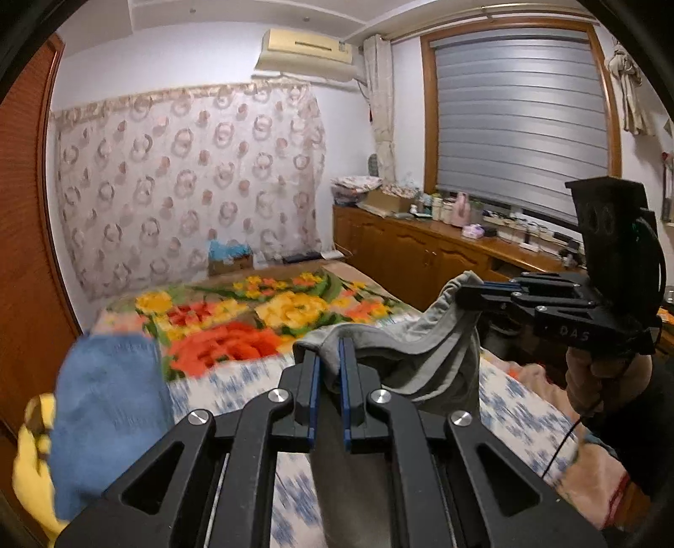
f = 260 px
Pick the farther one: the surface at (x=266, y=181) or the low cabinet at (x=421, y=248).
surface at (x=266, y=181)
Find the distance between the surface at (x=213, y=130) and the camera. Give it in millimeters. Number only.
1581
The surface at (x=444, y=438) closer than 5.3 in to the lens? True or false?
True
